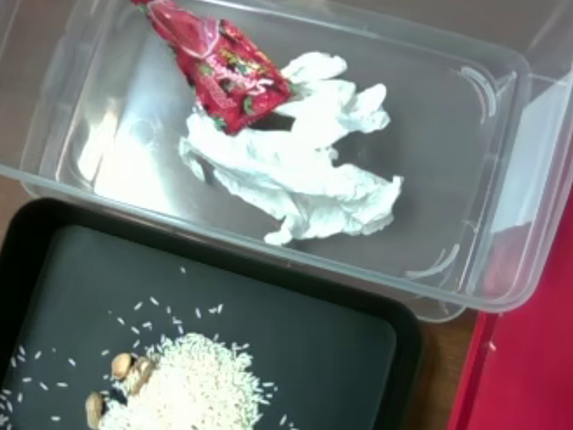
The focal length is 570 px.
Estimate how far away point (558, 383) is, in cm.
35.5
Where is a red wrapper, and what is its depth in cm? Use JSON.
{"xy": [241, 88], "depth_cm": 36.2}
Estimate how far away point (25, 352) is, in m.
0.390
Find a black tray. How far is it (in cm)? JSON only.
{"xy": [86, 263], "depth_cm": 39.3}
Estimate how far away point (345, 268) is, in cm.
28.7
